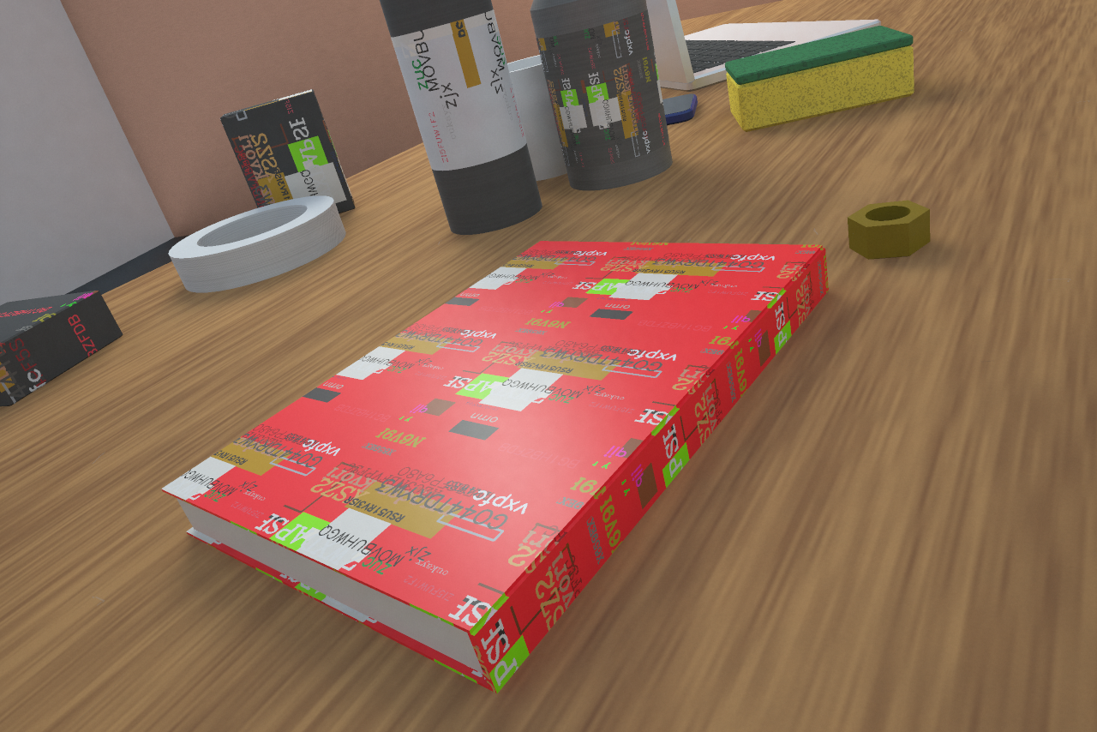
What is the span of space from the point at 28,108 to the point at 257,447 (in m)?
4.147

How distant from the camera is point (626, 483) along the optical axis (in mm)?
191

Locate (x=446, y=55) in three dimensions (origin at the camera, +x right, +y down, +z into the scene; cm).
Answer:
(-5.5, -16.7, 41.4)

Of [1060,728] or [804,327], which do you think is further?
[804,327]

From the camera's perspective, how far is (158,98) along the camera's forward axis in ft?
12.350

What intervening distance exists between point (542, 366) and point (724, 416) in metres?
0.059

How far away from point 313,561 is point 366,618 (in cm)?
2.0

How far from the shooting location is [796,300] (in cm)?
26.3

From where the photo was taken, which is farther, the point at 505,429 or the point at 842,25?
the point at 842,25

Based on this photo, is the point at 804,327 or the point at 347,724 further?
the point at 804,327

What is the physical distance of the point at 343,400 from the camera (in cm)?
26.0

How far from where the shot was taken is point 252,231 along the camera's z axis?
56.1cm

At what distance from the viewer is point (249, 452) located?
0.243m

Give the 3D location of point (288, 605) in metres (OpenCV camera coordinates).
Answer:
(-0.068, 0.063, 0.201)

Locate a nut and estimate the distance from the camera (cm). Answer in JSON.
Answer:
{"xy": [889, 232], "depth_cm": 29.3}

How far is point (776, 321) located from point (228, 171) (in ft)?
13.427

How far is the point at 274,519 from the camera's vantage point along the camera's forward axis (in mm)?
205

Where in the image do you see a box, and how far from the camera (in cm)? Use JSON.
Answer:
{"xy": [287, 151], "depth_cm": 57.5}

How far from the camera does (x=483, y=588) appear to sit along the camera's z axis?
0.162 meters
